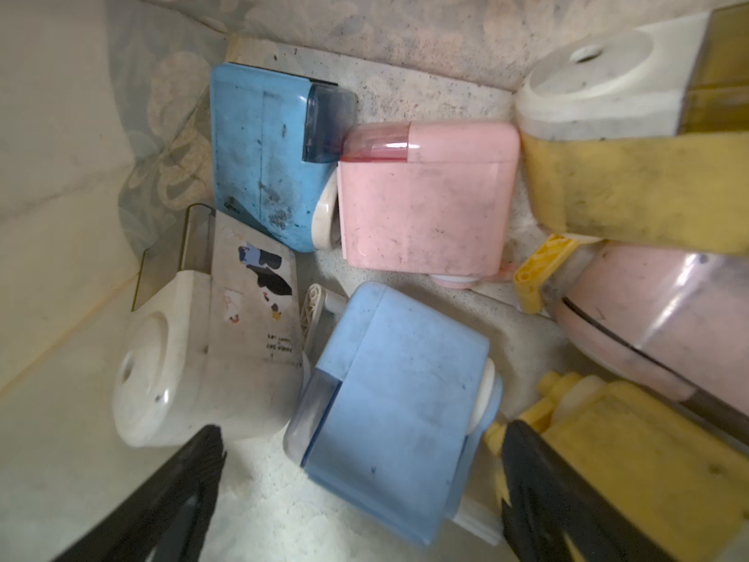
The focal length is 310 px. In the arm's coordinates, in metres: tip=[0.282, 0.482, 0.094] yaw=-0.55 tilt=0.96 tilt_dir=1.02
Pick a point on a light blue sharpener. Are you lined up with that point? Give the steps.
Light blue sharpener: at (396, 389)
Going straight down, the gripper lands at: (360, 449)
Error right in the image ≈ 0.014 m
Error up in the image ≈ 0.019 m
Image right, in the arm's axes = (cos(yaw), sin(yaw)) = (cos(-0.55), sin(-0.55)) = (0.853, -0.523)
Image up, in the arm's axes = (-sin(yaw), cos(yaw)) = (0.523, 0.853)
Move = error right · image right + error up · image up = 0.014 · (0.853, -0.523) + 0.019 · (0.523, 0.853) = (0.022, 0.009) m
Target = tip + move = (0.282, 0.482) + (0.022, 0.009) = (0.304, 0.491) m
Distance to move = √(0.022² + 0.009²) = 0.024 m
Lined up (within 0.02 m)? 0.024 ≥ 0.02, so no
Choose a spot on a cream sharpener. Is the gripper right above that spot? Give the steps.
Cream sharpener: at (211, 351)
Going straight down, the gripper lands at: (360, 449)
Error right in the image ≈ -0.056 m
Error up in the image ≈ 0.030 m
Image right, in the arm's axes = (cos(yaw), sin(yaw)) = (cos(-0.55), sin(-0.55)) = (0.853, -0.523)
Image up, in the arm's axes = (-sin(yaw), cos(yaw)) = (0.523, 0.853)
Move = error right · image right + error up · image up = -0.056 · (0.853, -0.523) + 0.030 · (0.523, 0.853) = (-0.032, 0.055) m
Target = tip + move = (0.282, 0.482) + (-0.032, 0.055) = (0.250, 0.537) m
Distance to move = √((-0.032)² + 0.055²) = 0.064 m
Lined up (within 0.02 m)? 0.064 ≥ 0.02, so no
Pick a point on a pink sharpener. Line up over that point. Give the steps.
Pink sharpener: at (425, 203)
Going straight down, the gripper lands at: (360, 449)
Error right in the image ≈ 0.028 m
Error up in the image ≈ 0.090 m
Image right, in the arm's axes = (cos(yaw), sin(yaw)) = (cos(-0.55), sin(-0.55)) = (0.853, -0.523)
Image up, in the arm's axes = (-sin(yaw), cos(yaw)) = (0.523, 0.853)
Move = error right · image right + error up · image up = 0.028 · (0.853, -0.523) + 0.090 · (0.523, 0.853) = (0.071, 0.062) m
Target = tip + move = (0.282, 0.482) + (0.071, 0.062) = (0.353, 0.544) m
Distance to move = √(0.071² + 0.062²) = 0.094 m
Lined up before moving (within 0.02 m)? 0.094 ≥ 0.02, so no
